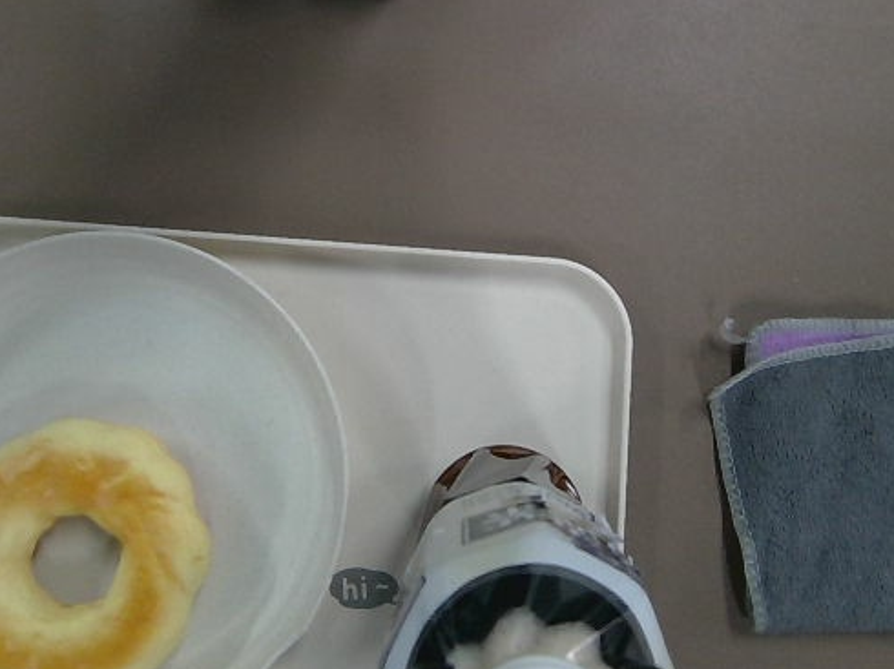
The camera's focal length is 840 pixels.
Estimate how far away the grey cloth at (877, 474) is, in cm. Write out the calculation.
Physical size: about 12.4 cm
Edges: (875, 321), (880, 631)
Size in the image = sqrt((880 - 875)^2 + (631 - 321)^2) = 310 px
Depth = focal length * physical size / size in the image = 840 * 12.4 / 310 = 33.6 cm
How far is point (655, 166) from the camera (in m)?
0.372
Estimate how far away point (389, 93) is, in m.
0.376
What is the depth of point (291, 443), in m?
0.348
